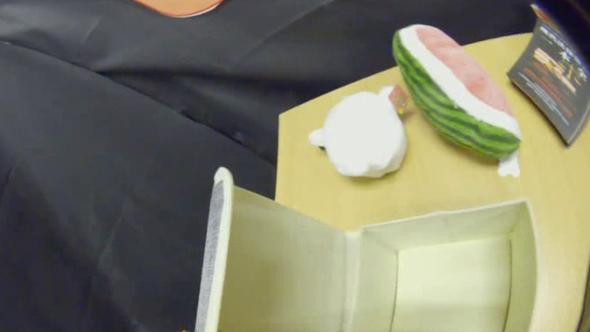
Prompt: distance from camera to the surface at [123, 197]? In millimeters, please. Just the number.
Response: 683

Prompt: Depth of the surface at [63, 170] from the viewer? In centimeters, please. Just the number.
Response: 56

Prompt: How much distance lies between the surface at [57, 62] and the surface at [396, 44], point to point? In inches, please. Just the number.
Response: 34

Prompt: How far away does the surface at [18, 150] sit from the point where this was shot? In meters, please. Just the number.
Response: 0.47

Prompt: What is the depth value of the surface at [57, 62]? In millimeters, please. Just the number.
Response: 548

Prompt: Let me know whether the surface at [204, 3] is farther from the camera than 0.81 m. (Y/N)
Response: N

